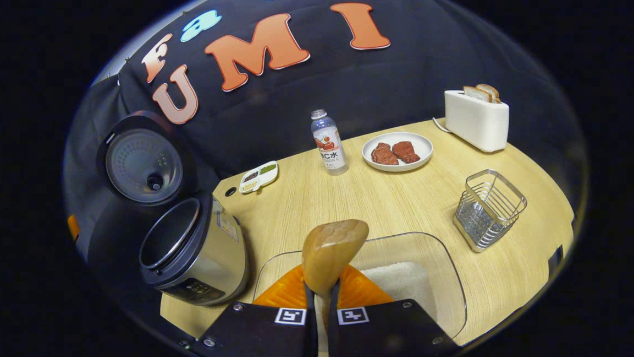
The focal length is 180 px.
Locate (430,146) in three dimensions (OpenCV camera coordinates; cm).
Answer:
(30.5, -9.9, 39.5)

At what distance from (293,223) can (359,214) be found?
0.14 metres

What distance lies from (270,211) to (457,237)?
1.373 feet

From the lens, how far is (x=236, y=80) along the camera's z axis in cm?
51.9

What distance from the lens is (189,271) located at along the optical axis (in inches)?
6.00

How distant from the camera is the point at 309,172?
0.54 meters

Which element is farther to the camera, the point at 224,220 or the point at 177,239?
the point at 224,220

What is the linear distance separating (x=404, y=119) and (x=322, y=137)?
0.44 m

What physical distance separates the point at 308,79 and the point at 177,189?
0.56m

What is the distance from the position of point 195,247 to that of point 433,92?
0.89m

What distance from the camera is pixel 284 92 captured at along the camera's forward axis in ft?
1.88

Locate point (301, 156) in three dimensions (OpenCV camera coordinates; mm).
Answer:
(-58, -95, 657)

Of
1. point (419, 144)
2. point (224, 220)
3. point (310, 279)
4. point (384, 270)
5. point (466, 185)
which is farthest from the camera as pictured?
point (419, 144)

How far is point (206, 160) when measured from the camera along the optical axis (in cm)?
75.1

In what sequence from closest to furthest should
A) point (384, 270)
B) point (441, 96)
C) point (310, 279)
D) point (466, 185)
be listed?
point (310, 279), point (466, 185), point (384, 270), point (441, 96)

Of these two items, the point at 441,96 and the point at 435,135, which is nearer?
the point at 435,135

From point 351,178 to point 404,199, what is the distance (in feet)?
0.51

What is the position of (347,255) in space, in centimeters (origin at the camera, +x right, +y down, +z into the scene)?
(1.7, 4.8, 8.7)

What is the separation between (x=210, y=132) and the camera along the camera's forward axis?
655 millimetres

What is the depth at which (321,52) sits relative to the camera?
46.9 cm

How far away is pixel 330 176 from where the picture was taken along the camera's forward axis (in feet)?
1.58

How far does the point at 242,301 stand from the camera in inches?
8.71
